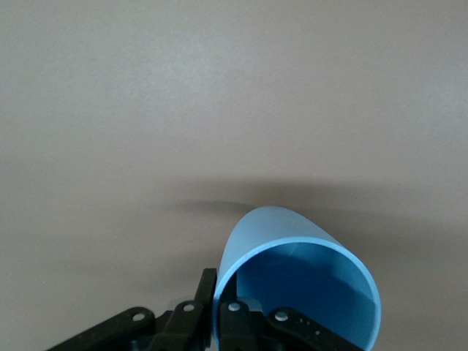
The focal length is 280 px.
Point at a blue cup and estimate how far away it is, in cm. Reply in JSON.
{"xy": [288, 263], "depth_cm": 22.1}
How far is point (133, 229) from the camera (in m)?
0.253
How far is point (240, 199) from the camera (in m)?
0.247
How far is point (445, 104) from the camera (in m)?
0.230
